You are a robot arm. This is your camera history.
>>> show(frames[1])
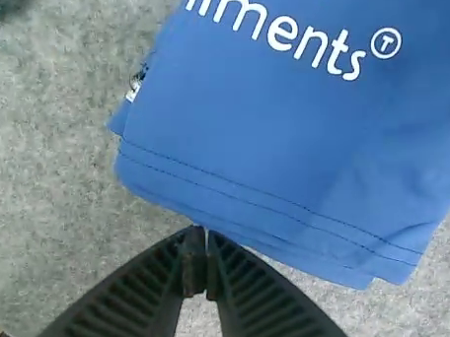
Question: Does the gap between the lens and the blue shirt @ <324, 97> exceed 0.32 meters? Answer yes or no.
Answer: No

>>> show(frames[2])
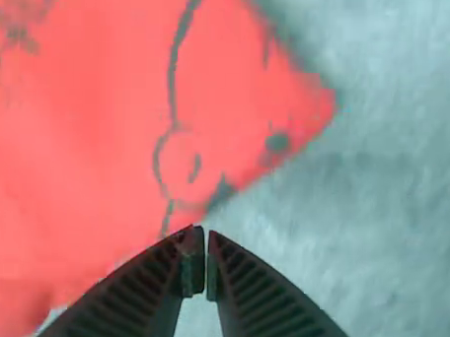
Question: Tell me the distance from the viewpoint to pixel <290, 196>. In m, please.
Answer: 0.17

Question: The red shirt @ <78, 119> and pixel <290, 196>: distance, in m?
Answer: 0.08

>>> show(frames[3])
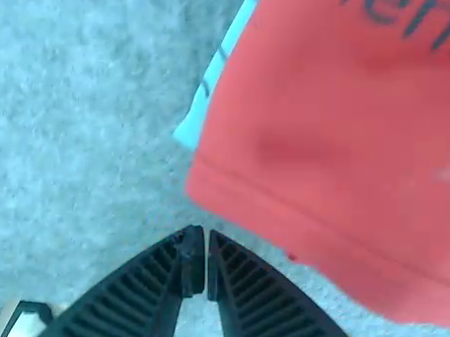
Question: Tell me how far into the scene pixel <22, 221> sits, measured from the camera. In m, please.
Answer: 0.24

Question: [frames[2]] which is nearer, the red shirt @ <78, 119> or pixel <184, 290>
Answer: pixel <184, 290>

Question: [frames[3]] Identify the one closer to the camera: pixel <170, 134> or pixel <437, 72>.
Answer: pixel <437, 72>

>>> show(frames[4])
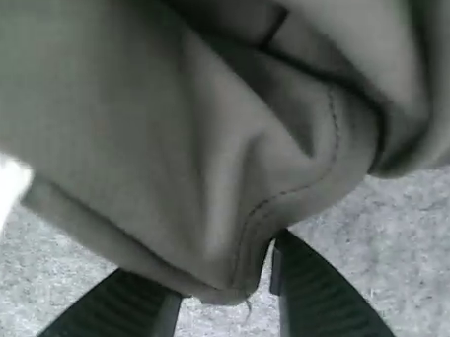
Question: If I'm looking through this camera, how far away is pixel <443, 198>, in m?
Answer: 0.14

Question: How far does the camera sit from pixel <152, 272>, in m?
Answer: 0.11

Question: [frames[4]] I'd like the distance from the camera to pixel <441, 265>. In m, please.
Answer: 0.15

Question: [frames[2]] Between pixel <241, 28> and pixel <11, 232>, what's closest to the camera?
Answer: pixel <241, 28>

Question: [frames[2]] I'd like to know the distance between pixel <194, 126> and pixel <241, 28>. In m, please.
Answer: 0.04

